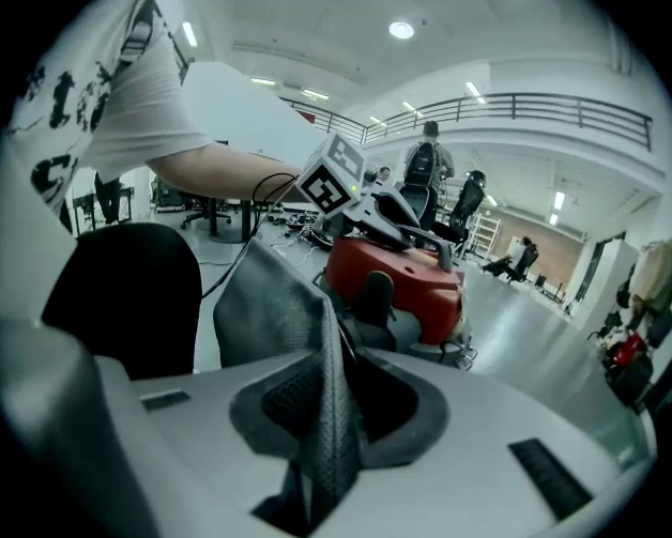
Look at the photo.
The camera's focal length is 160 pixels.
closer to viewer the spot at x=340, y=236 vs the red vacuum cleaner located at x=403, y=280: The red vacuum cleaner located at x=403, y=280.
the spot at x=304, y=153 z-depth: 3.67 meters.
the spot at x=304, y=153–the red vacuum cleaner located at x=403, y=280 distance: 4.74 meters.
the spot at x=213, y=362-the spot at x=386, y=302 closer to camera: The spot at x=386, y=302.
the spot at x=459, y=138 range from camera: 2.24 meters.
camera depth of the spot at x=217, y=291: 0.71 meters.
